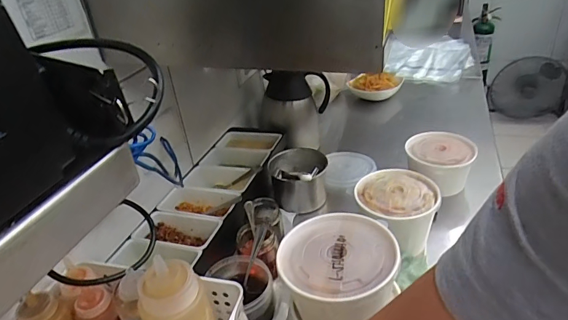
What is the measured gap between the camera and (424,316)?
280mm

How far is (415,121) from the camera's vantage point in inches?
49.80

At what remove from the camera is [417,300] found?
0.286 meters

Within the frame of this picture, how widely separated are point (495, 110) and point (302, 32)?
231.8cm

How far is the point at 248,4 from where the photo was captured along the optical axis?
1.664 feet

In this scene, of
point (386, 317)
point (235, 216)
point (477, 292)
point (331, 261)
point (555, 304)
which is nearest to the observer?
point (555, 304)

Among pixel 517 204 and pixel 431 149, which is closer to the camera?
pixel 517 204

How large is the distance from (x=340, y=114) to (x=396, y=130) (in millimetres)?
182

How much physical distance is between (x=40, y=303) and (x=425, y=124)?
3.714 ft

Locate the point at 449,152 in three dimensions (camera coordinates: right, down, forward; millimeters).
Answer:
(327, -15, 798)

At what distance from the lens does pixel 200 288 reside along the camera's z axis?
1.359ft

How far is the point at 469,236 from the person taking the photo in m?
0.240

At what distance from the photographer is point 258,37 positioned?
55.2 centimetres

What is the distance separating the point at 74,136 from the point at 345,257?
305 millimetres

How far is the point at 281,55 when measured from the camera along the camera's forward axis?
560mm

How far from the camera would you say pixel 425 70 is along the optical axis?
4.332 feet

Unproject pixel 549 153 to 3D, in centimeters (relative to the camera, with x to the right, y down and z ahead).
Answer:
(13.4, -0.3, 20.5)

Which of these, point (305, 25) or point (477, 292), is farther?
point (305, 25)

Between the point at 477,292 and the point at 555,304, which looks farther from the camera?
the point at 477,292

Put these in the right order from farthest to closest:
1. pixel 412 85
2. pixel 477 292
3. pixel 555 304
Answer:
pixel 412 85
pixel 477 292
pixel 555 304

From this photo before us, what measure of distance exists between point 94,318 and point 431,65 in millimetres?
1216

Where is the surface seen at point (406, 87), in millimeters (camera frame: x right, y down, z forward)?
(378, -224, 1247)

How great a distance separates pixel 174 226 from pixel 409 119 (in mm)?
825
